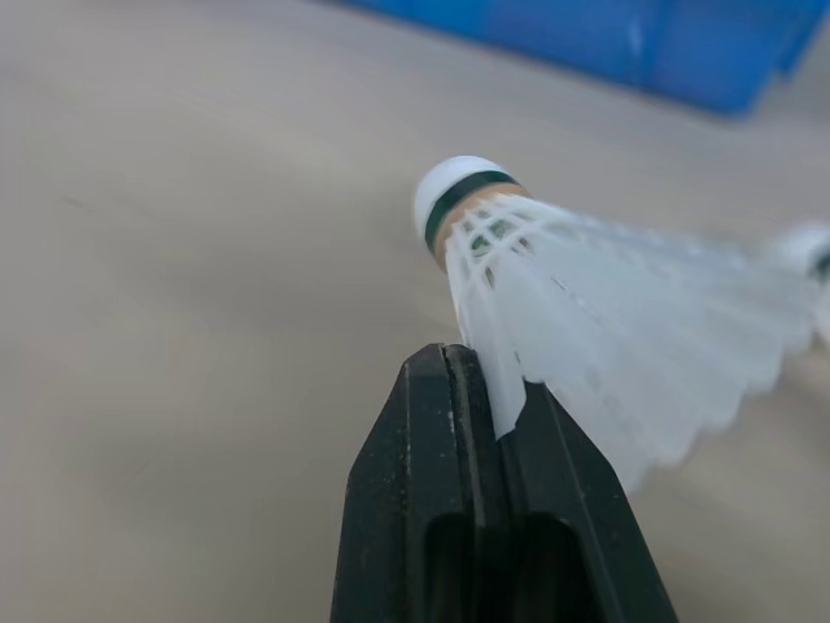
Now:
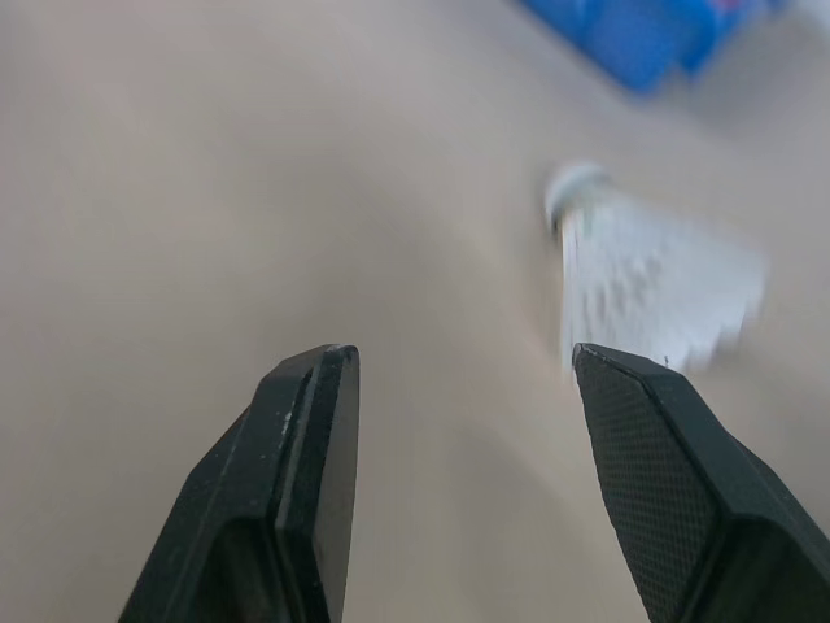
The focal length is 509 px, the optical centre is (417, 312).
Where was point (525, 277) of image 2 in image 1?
[763, 407]
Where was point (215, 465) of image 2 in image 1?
on the gripper
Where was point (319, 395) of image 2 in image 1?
on the gripper
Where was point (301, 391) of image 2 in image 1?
on the gripper
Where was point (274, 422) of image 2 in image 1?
on the gripper
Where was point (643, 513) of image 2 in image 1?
on the gripper
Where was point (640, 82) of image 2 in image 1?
[725, 97]
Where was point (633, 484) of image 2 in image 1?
on the gripper
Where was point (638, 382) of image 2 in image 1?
on the gripper
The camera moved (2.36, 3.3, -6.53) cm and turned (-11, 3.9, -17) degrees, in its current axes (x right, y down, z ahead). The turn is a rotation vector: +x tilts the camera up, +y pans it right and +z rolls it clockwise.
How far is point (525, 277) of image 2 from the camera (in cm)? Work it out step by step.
Same point in image 1: (763, 407)
Lens distortion: small
Corrected for the turn = (763, 407) rotated by (11, -3.9, 17) degrees = (679, 392)
Parallax in x = 679 - 525 = 154 px
Pixels from centre = 679 - 417 = 262 px
Depth = (focal length × move right - pixels from centre × move ahead) / parallax = (509 × 2.36 - 262 × (-6.53)) / 154 = (1201.24 - (-1710.86)) / 154 = 2912.1 / 154 = 18.9 cm
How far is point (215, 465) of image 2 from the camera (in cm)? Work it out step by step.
Same point in image 1: it moves with the camera, so can't triangulate
Estimated depth ≈ 6.3 cm
